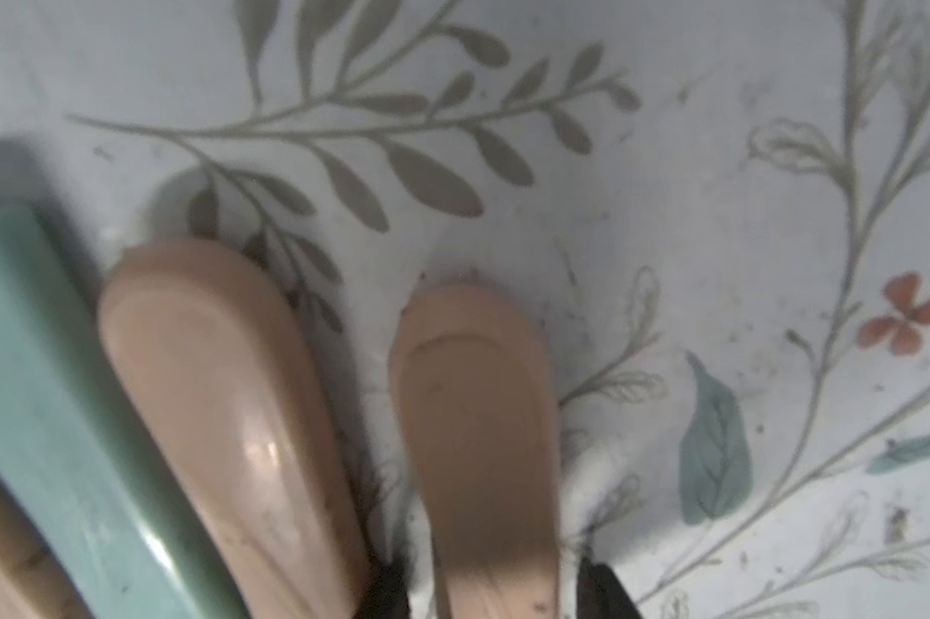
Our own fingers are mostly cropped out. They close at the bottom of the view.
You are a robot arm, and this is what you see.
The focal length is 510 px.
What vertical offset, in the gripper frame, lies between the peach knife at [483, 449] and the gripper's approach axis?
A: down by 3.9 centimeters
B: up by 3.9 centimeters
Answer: B
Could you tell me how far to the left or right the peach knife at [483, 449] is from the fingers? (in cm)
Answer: Left by 0.3 centimeters
